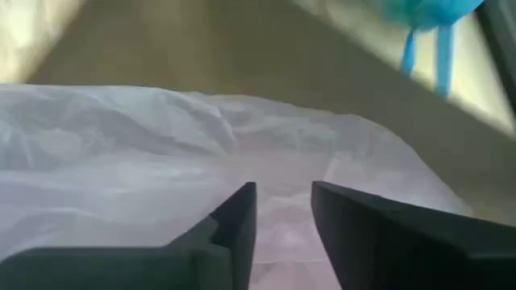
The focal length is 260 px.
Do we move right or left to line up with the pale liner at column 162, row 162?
I'm going with left.
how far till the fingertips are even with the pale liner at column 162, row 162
It's 18 cm.
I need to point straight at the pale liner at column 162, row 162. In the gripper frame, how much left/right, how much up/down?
The gripper should go 12 cm left and 7 cm down.
